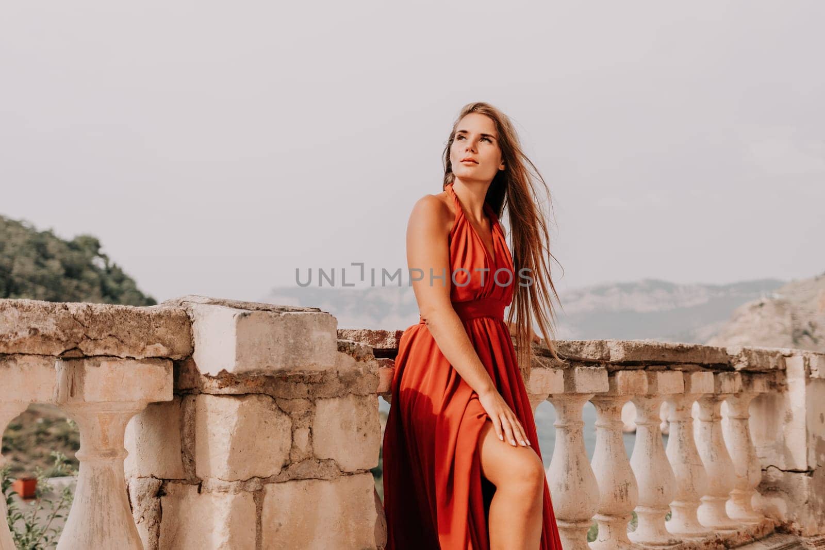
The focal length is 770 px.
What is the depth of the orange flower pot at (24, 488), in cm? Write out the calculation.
Opposite edges: (11, 486), (36, 486)
Physical span: about 23.1 cm
Span in pixels = 36 - 11 = 25 px
Distance from the camera = focal length * physical span / span in pixels = 770 * 23.1 / 25 = 711.5 cm
